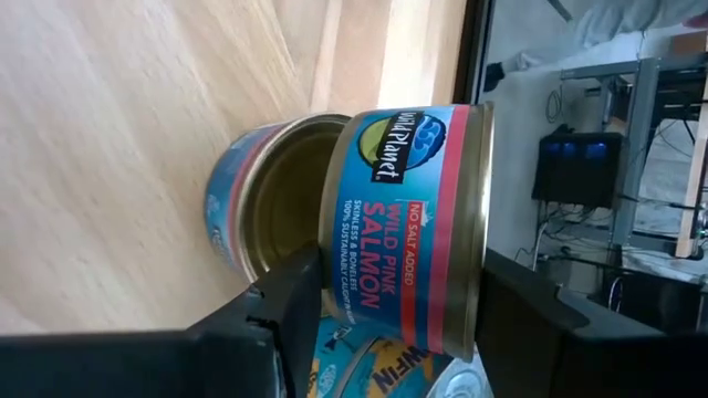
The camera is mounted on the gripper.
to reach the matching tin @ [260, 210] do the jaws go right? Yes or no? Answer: no
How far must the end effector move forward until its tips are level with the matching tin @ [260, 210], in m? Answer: Approx. 0.026 m.
